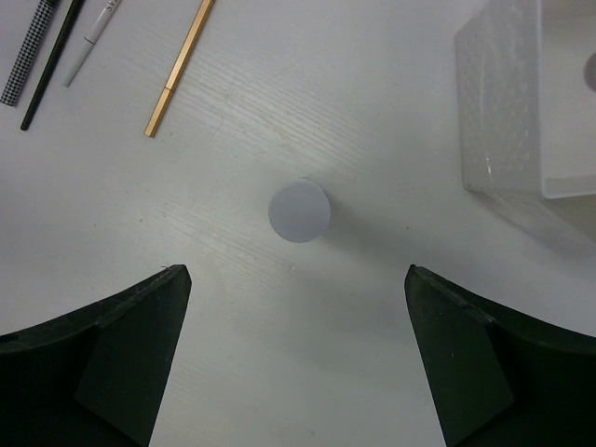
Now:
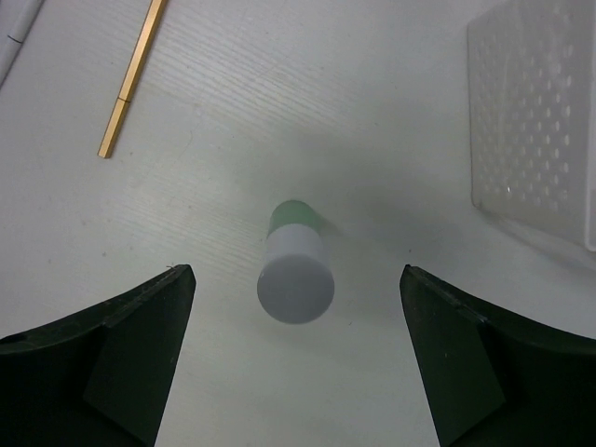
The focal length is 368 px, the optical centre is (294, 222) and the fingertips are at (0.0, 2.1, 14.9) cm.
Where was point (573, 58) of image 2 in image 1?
[525, 45]
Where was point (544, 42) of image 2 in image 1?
[507, 36]
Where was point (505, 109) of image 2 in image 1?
[483, 98]
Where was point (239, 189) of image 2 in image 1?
[259, 166]
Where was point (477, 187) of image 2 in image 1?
[466, 171]
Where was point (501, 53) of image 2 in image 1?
[479, 51]
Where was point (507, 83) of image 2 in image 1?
[484, 75]
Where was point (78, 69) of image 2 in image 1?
[135, 64]
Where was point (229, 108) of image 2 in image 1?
[254, 98]
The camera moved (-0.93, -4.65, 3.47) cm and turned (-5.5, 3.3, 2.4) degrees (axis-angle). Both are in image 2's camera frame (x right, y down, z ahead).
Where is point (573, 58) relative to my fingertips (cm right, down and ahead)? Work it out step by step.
In image 1: (525, 45)
Lens distortion: small
Corrected for the turn = (525, 45) rotated by (5.5, -3.3, -2.4) degrees = (499, -3)
Disparity in x = 499 − 573 = -74 px
Pixels from centre = 499 − 294 = 205 px
Depth = (focal length × move right − pixels from centre × move ahead) / disparity = (368 × (-0.93) − 205 × 3.47) / (-74) = (-342.24 − 711.35) / (-74) = -1053.59 / (-74) = 14.2 cm
Right of the camera ≈ 10.9 cm
Down from the camera ≈ -6.4 cm
Offset = (right, down, depth) − fingertips = (10.9, -6.4, 14.2) − (0.0, 2.1, 14.9) = (10.9, -8.5, -0.7) cm
Would the fingertips close on that exact spot? no
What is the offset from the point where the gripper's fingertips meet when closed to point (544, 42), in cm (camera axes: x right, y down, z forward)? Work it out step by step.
In image 1: (507, 36)
Lens distortion: small
Corrected for the turn = (507, 36) rotated by (5.5, -3.3, -2.4) degrees = (482, -13)
Disparity in x = 482 − 544 = -62 px
Pixels from centre = 482 − 294 = 188 px
Depth = (focal length × move right − pixels from centre × move ahead) / disparity = (368 × (-0.93) − 188 × 3.47) / (-62) = (-342.24 − 652.36) / (-62) = -994.6 / (-62) = 16.0 cm
Right of the camera = (x − centre x) × depth / focal length = (544 − 294) × 16.0 / 368 = 10.9 cm
Down from the camera = (y − centre y) × depth / focal length = (42 − 222) × 16.0 / 368 = -7.8 cm
Offset = (right, down, depth) − fingertips = (10.9, -7.8, 16.0) − (0.0, 2.1, 14.9) = (10.9, -9.9, 1.1) cm
Would the fingertips close on that exact spot? no
